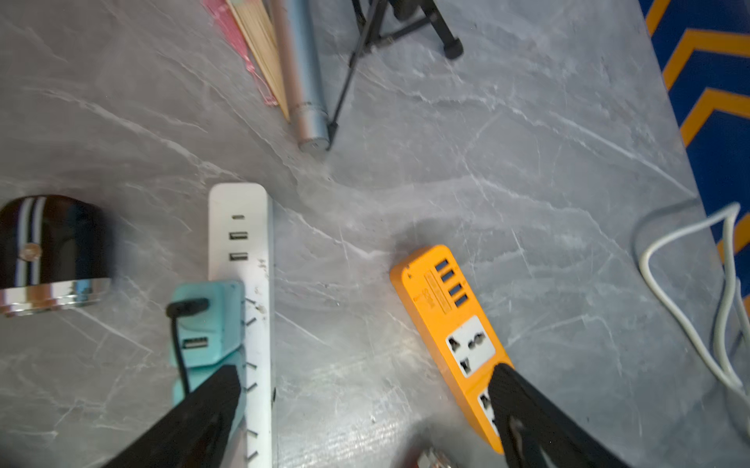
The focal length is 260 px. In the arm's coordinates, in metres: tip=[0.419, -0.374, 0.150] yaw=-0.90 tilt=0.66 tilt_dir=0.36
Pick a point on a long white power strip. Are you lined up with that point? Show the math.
Long white power strip: pixel (239, 250)
Spot straight below the gripper: (330, 320)
Gap right in the picture ≈ -0.069 m
Gap up in the picture ≈ 0.052 m
Picture right, in the arm's axes = (cos(yaw), sin(yaw)) = (cos(-0.90), sin(-0.90)) = (0.622, -0.783)
Picture up, in the arm's axes = (-sin(yaw), cos(yaw)) = (0.783, 0.622)
Move = gap right × picture right + gap up × picture up = -0.069 × (0.622, -0.783) + 0.052 × (0.783, 0.622) = (-0.002, 0.086) m
Goal = tip + move = (0.419, -0.374) + (-0.002, 0.086) = (0.417, -0.288) m
Length of the move = √((-0.002)² + 0.086²) = 0.086 m
Lined up (within 0.02 m)? 0.086 ≥ 0.02, so no
